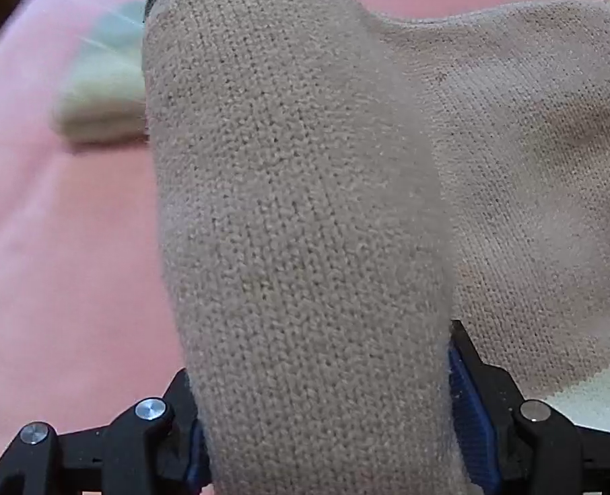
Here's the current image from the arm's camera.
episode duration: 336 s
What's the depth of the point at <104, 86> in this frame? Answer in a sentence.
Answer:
The range from the camera to the point at <104, 86> is 0.416 m.
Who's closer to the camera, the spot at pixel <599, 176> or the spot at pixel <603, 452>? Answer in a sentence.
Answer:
Of the spot at pixel <599, 176> and the spot at pixel <603, 452>, the shallower in depth is the spot at pixel <603, 452>.
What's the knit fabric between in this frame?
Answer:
It's between the two gripper fingers.
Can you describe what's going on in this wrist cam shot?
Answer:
A gripper with black and blue fingers has a beige knitted fabric between its jaws, and the fabric fills the middle of the view. More of the same knit spreads off to the right. Behind it is a soft pink surface with a blurry pale folded item at the upper left.
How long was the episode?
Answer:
336 s
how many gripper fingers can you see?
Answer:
Two
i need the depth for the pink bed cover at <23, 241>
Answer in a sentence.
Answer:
The pink bed cover at <23, 241> lies at roughly 0.400 m from the camera.
